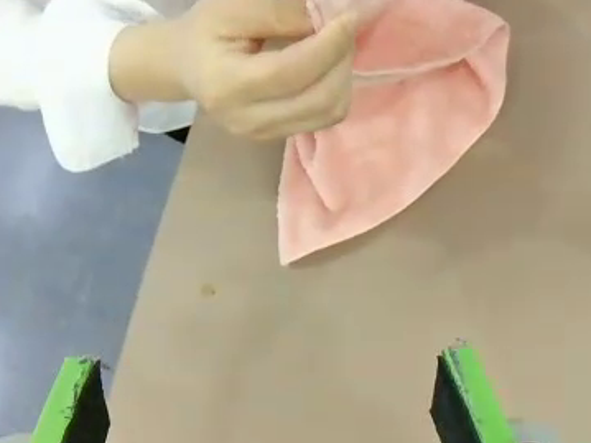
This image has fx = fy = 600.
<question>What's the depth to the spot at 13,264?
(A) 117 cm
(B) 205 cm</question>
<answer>(B) 205 cm</answer>
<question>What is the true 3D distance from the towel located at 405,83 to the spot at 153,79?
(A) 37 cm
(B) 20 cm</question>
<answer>(A) 37 cm</answer>
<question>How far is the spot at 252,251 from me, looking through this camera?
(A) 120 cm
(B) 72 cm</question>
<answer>(B) 72 cm</answer>
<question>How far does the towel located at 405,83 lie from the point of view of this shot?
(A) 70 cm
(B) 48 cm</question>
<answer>(A) 70 cm</answer>
